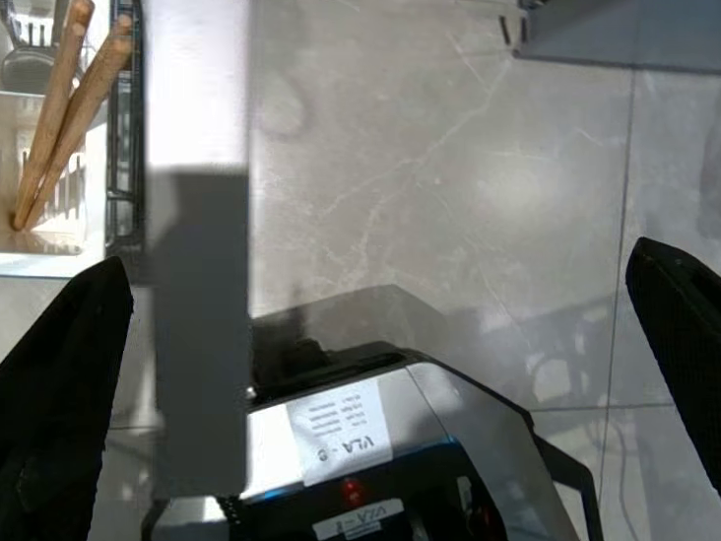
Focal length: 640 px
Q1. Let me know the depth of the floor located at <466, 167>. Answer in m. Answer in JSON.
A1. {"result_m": 0.968}

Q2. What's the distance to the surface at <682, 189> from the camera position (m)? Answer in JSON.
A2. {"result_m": 1.060}

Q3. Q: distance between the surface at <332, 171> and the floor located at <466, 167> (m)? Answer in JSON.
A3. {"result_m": 0.203}

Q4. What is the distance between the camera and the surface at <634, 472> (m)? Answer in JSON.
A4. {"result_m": 1.112}

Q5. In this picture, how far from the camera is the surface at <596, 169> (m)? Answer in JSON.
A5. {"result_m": 1.026}

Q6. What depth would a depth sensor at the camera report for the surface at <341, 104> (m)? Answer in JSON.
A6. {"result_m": 0.909}

